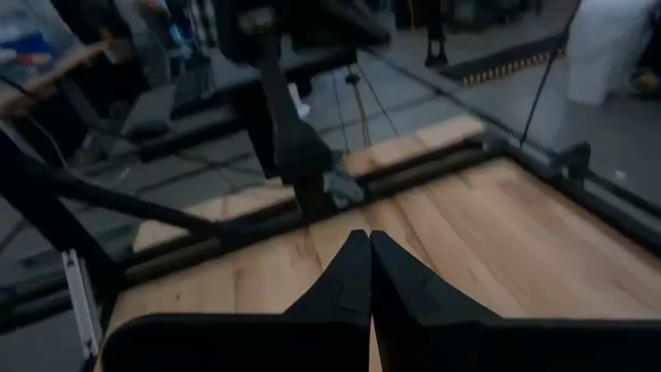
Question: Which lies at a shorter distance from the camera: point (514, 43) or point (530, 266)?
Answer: Point (530, 266)

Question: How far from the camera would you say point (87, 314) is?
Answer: 0.49 m

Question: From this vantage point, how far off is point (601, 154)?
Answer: 1.92 m

